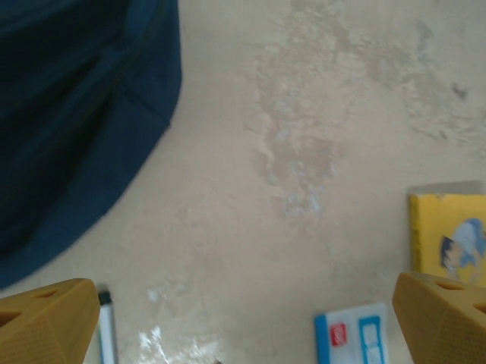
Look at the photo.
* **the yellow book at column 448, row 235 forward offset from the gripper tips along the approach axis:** 20 centimetres
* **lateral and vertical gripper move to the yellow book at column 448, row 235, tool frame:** right 23 centimetres; down 13 centimetres
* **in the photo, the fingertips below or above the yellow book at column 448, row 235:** below
